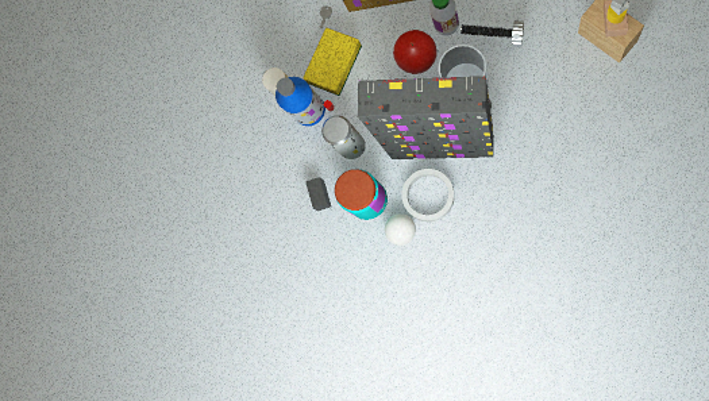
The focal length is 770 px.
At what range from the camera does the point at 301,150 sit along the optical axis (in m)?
1.486

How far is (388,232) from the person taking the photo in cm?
137.8

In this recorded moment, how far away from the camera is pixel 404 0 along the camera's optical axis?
1.479 meters

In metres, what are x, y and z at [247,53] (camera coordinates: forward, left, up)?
(1.540, 0.211, 0.293)

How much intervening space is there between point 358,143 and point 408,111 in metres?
0.290

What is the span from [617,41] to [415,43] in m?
0.357

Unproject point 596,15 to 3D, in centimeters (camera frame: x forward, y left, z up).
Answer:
(132.4, -42.5, 32.5)

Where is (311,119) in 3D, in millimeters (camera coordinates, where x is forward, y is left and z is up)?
(1453, 80, 153)

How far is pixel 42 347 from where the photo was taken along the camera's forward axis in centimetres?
153.6

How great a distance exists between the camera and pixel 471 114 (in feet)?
3.632

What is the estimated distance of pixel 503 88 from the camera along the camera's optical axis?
142.2 centimetres

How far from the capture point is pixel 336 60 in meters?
1.462

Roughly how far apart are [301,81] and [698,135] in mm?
713

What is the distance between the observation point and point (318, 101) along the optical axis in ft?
4.706

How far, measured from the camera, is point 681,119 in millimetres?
1346
